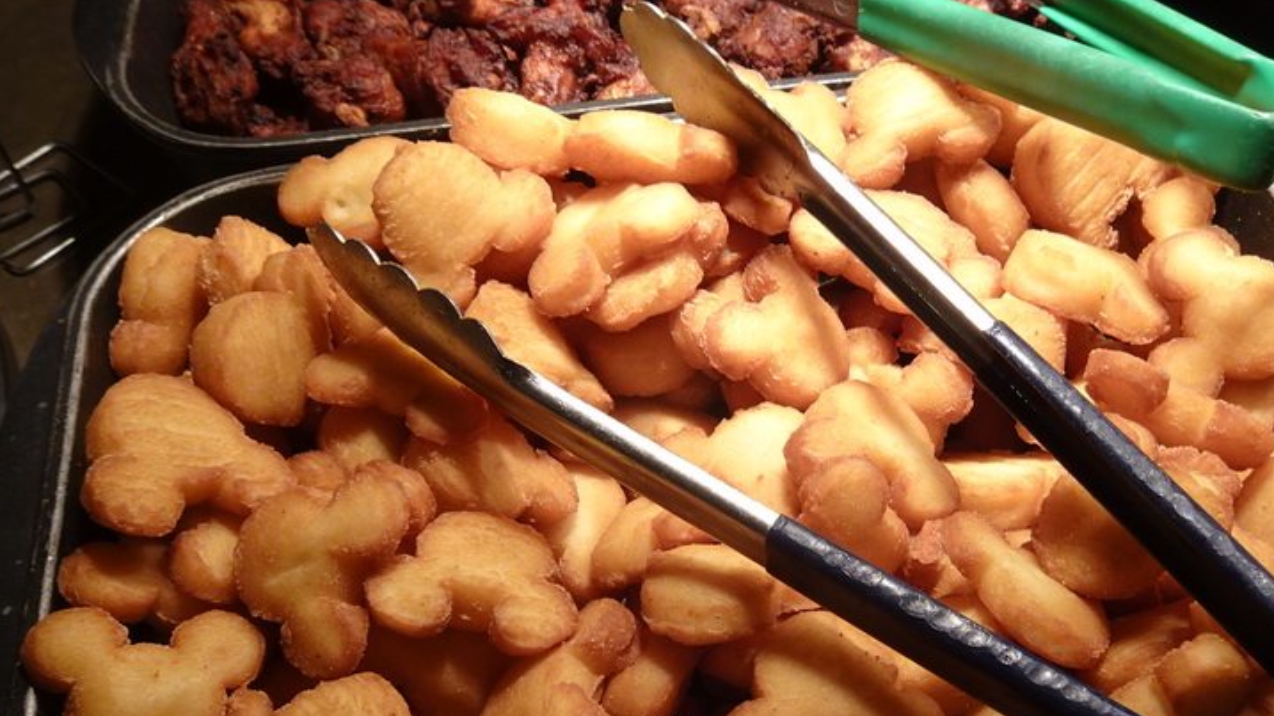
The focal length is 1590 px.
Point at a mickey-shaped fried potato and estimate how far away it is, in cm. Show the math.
Location: (141, 693)
Opposite edges: (34, 683), (256, 674)
Span in the image = sqrt((256 - 34)^2 + (683 - 674)^2) = 222 px
Actual span ≈ 4.9 cm
Depth = focal length * actual span / span in the image = 1590 * 4.9 / 222 = 35.1 cm
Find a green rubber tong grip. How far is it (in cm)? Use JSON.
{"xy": [1122, 75], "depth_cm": 37.6}
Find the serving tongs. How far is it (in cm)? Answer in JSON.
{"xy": [937, 620], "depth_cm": 32.4}
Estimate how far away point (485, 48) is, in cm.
54.0
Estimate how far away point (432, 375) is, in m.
0.377
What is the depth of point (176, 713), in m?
0.350
